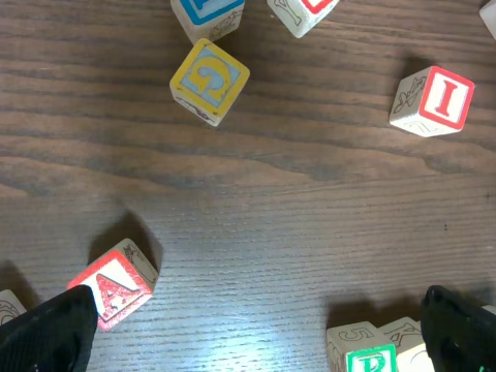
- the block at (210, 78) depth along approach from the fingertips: 103 mm
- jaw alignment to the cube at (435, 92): right by 102 mm and up by 37 mm
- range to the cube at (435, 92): 188 mm
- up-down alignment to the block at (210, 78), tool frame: up by 47 mm
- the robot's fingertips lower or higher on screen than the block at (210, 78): lower
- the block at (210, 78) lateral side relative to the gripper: left
